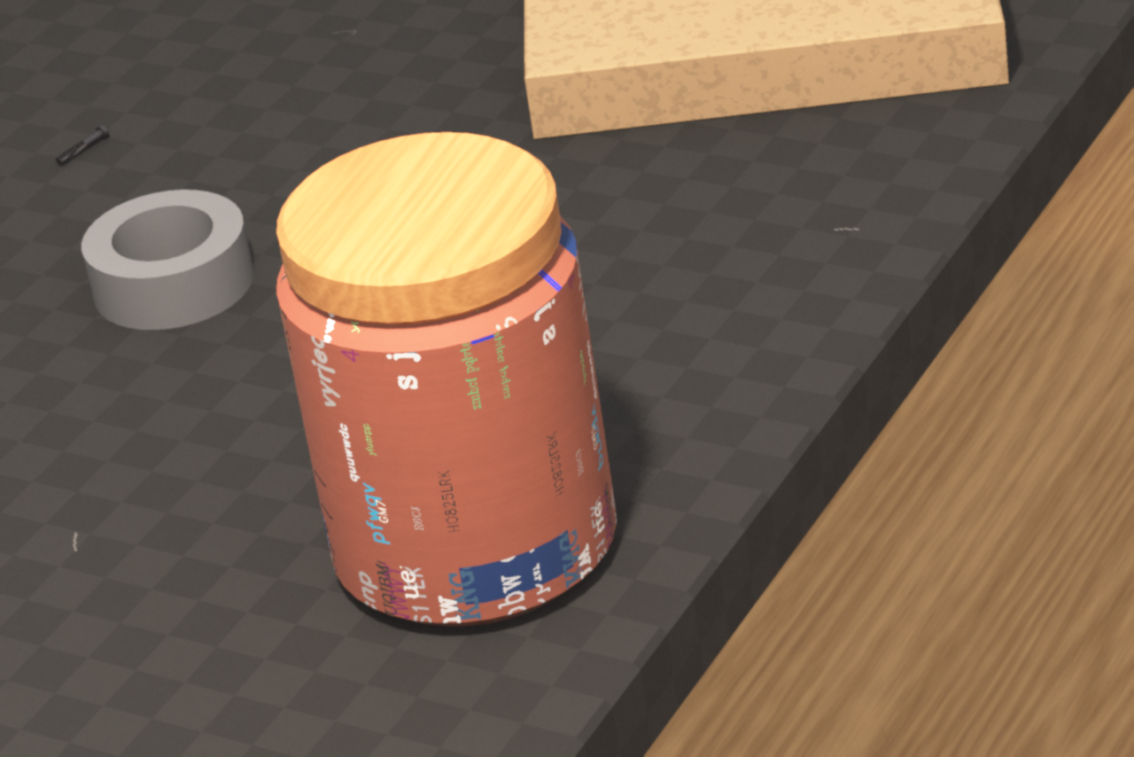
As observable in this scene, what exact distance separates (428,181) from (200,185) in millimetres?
253

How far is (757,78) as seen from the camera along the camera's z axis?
116.2 cm

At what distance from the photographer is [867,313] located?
1.07 metres

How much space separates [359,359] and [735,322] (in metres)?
0.19

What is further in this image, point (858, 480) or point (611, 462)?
point (858, 480)

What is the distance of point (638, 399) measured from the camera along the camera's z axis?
1045mm

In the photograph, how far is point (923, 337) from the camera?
3.546 ft

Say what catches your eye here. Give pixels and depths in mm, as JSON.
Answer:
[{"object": "jar", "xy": [446, 378], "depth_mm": 915}]

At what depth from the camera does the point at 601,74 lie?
1161 mm

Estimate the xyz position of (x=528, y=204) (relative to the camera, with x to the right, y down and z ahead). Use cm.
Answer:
(-1.0, -4.5, 92.3)

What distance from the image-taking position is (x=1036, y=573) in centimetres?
247.8

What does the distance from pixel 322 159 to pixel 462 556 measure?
26.8 centimetres

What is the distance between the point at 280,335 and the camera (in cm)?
109.7

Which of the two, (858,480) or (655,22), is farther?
(858,480)

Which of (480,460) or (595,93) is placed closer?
(480,460)

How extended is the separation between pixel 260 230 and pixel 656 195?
0.417 ft

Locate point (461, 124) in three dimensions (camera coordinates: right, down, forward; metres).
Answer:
(-0.035, -0.084, 1.189)

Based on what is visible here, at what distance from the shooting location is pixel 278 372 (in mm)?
1080
